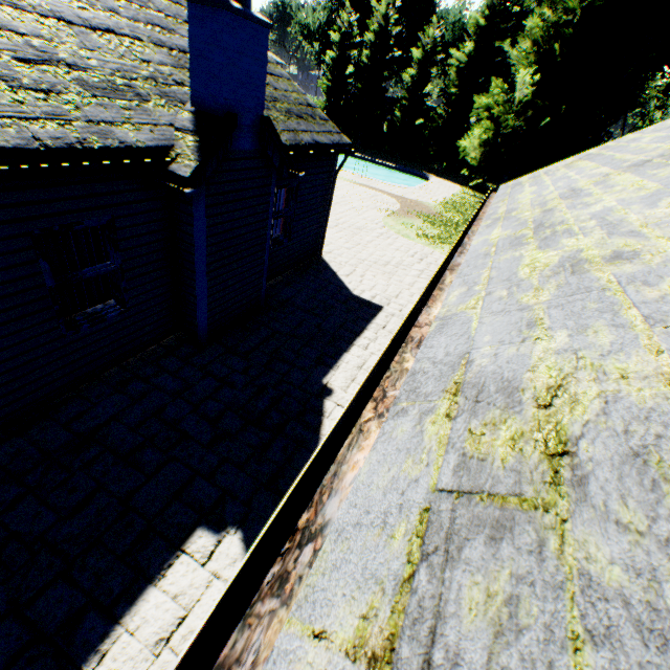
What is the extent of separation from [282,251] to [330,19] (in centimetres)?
5516

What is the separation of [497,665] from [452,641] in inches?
3.3

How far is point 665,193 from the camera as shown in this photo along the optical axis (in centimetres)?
269

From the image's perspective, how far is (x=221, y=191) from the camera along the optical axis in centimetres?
548

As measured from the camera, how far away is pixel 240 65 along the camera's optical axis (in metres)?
4.80

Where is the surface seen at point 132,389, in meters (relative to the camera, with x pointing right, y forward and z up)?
(-3.32, 5.50, -0.90)

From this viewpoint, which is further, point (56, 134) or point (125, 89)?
point (125, 89)

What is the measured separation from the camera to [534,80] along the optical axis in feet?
74.8

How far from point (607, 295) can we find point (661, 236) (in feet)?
2.69

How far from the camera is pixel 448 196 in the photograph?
26047 millimetres

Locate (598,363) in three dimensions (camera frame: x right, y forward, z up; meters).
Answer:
(0.95, 1.21, -0.10)

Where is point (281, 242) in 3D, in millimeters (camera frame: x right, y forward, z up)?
(-1465, 9102, 2517)

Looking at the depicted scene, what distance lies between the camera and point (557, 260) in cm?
231

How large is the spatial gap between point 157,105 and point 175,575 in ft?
20.1

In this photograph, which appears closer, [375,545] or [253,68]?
[375,545]

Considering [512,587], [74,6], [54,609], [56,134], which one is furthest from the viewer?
[74,6]

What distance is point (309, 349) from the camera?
7301 mm

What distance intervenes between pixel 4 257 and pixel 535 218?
5.99 m

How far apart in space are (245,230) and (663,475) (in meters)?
6.64

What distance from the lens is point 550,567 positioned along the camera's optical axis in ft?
2.33

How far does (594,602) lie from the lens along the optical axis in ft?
2.07

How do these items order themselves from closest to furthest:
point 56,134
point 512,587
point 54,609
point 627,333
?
point 512,587
point 627,333
point 54,609
point 56,134
